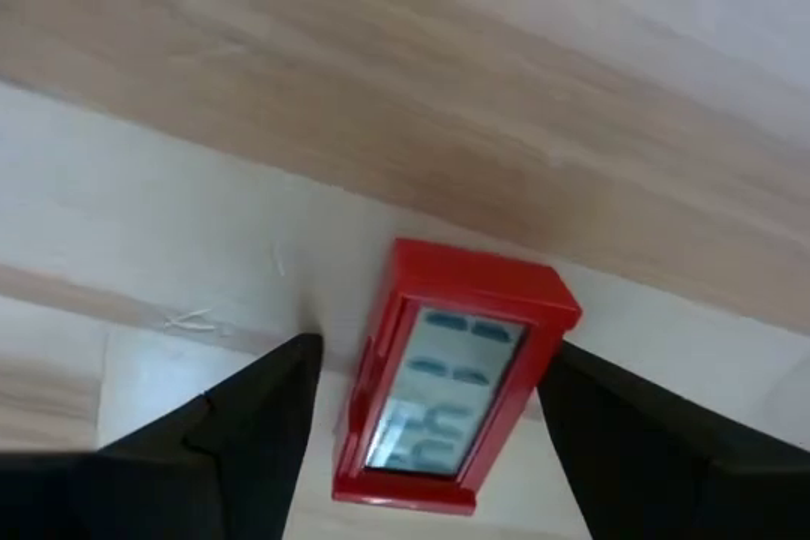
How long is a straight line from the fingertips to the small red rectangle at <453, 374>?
0.8 in

